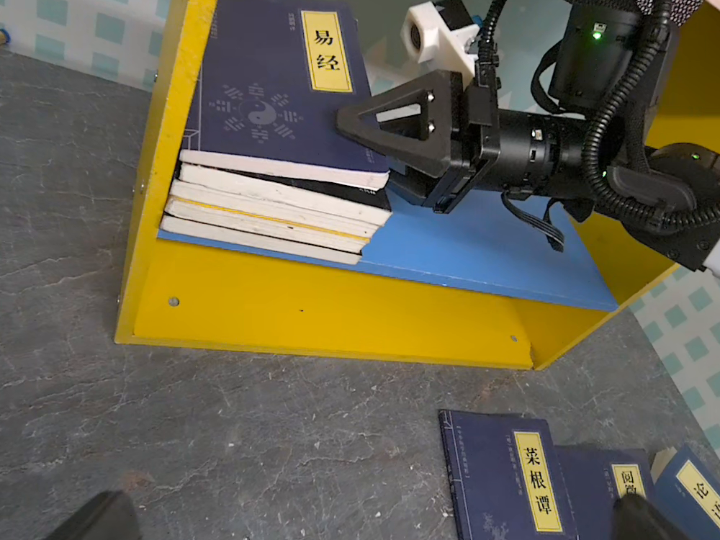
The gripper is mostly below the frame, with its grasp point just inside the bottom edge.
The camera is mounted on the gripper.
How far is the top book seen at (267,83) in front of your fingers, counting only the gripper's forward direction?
Estimated 0.291 m.
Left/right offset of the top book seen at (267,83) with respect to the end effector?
About 0.066 m left, I think.
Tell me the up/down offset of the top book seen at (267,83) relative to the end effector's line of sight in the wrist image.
I'd say 0.032 m up.
